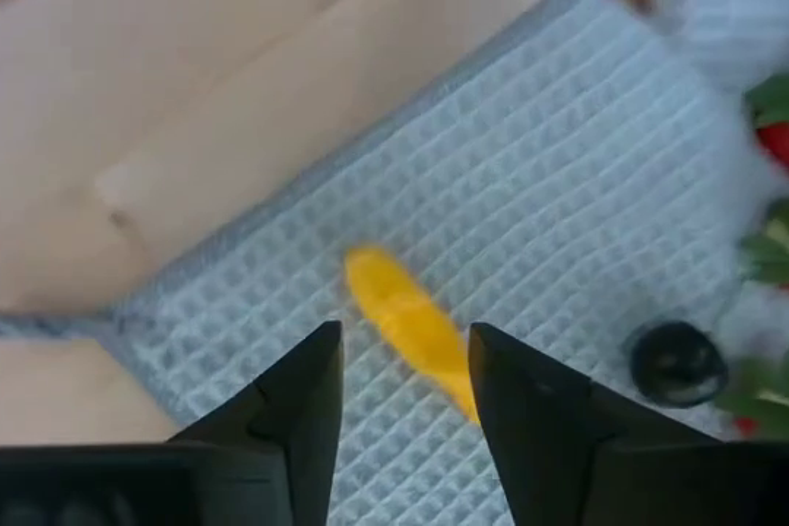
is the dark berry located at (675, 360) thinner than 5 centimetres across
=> Yes.
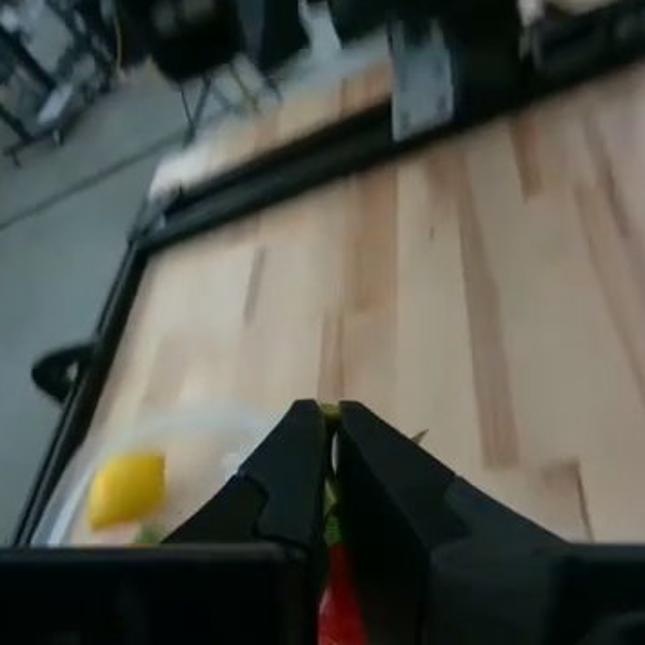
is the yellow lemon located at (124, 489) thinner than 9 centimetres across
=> Yes.
